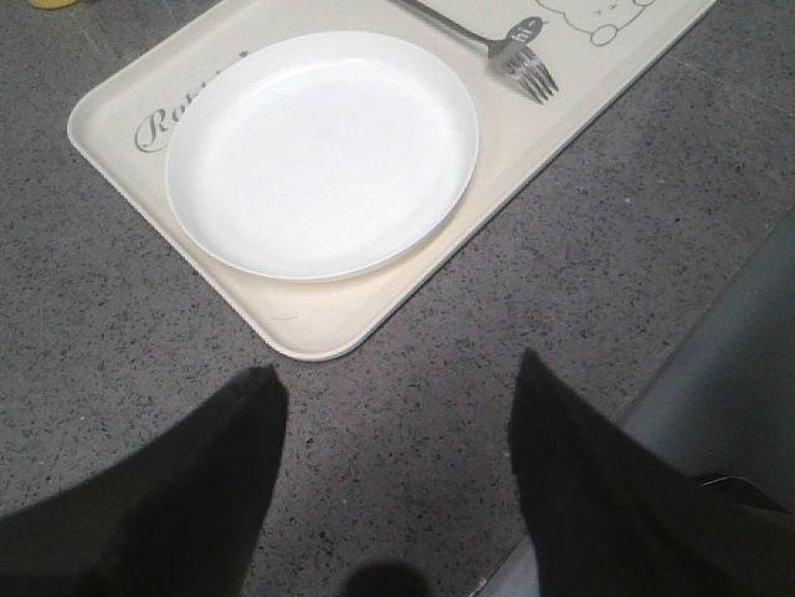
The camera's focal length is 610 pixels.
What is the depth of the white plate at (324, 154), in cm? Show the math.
Real span ≈ 18.2 cm
Edges: (168, 156), (476, 156)
Apparent span = 476 - 168 = 308 px
Depth = focal length × real span / apparent span = 610 × 18.2 / 308 = 36.0 cm
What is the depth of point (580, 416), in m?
0.095
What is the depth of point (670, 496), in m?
0.075
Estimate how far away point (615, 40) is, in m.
0.392
